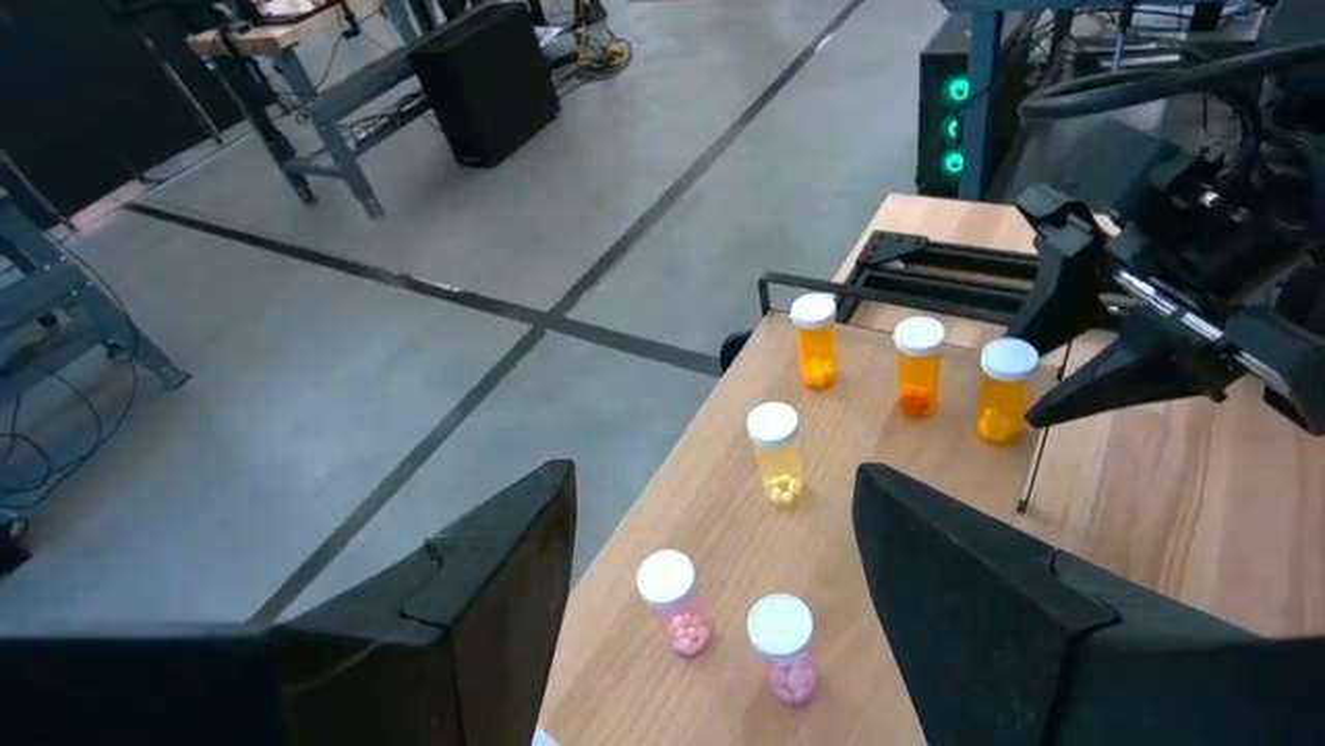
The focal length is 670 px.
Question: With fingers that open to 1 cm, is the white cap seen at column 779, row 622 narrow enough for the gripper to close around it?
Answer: nope

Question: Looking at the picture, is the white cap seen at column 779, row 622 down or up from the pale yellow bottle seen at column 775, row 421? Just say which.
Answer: down

